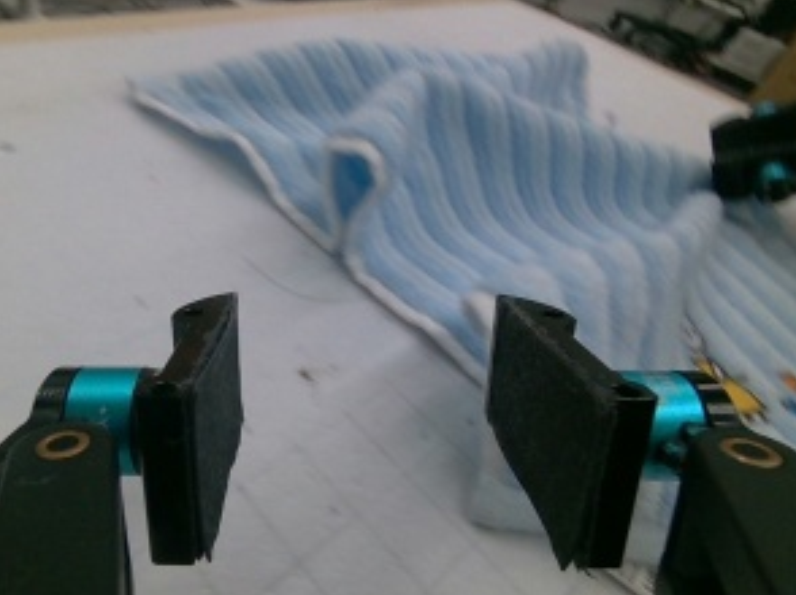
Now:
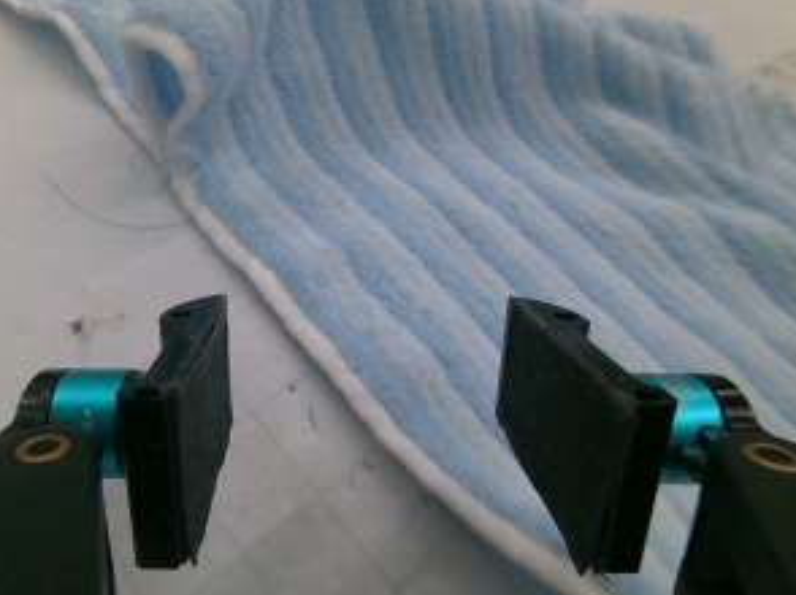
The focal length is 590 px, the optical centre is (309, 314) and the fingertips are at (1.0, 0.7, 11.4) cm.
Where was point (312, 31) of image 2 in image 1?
[430, 145]
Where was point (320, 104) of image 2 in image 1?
[436, 200]
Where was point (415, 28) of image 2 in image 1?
[500, 143]
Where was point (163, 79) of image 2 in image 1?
[341, 181]
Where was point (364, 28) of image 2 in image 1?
[465, 143]
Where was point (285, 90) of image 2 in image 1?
[413, 189]
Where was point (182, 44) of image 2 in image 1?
[373, 149]
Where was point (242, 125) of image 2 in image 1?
[388, 216]
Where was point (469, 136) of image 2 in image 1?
[537, 223]
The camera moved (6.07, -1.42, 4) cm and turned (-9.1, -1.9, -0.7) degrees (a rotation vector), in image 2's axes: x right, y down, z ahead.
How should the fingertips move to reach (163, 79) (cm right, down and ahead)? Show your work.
Match in image 1: (341, 181)
Lens distortion: small
Without the rotation = (341, 181) rotated by (9.1, 1.9, 0.7) degrees = (365, 78)
Parallax in x = 365 - 163 = 202 px
Pixels from centre = 365 - 309 = 56 px
Depth = (focal length · move right - pixels from centre · move ahead) / parallax = (590 · 6.07 - 56 · 4) / 202 = (3581.3 - 224) / 202 = 3357.3 / 202 = 16.6 cm
Right of the camera = (x - centre x) · depth / focal length = (163 - 309) · 16.6 / 590 = -4.1 cm
Down from the camera = (y - centre y) · depth / focal length = (79 - 314) · 16.6 / 590 = -6.6 cm
Offset = (right, down, depth) - fingertips = (-4.1, -6.6, 16.6) - (1.0, 0.7, 11.4) = (-5.1, -7.3, 5.2) cm
If I closed now, would that point be between the fingertips? no
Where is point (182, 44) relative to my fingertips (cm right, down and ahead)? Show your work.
Match in image 1: (373, 149)
Lens distortion: small
Without the rotation = (373, 149) rotated by (9.1, 1.9, 0.7) degrees = (400, 42)
Parallax in x = 400 - 182 = 218 px
Pixels from centre = 400 - 309 = 91 px
Depth = (focal length · move right - pixels from centre · move ahead) / parallax = (590 · 6.07 - 91 · 4) / 218 = (3581.3 - 364) / 218 = 3217.3 / 218 = 14.8 cm
Right of the camera = (x - centre x) · depth / focal length = (182 - 309) · 14.8 / 590 = -3.2 cm
Down from the camera = (y - centre y) · depth / focal length = (44 - 314) · 14.8 / 590 = -6.8 cm
Offset = (right, down, depth) - fingertips = (-3.2, -6.8, 14.8) - (1.0, 0.7, 11.4) = (-4.2, -7.5, 3.4) cm
If I closed now, would that point be between the fingertips? no
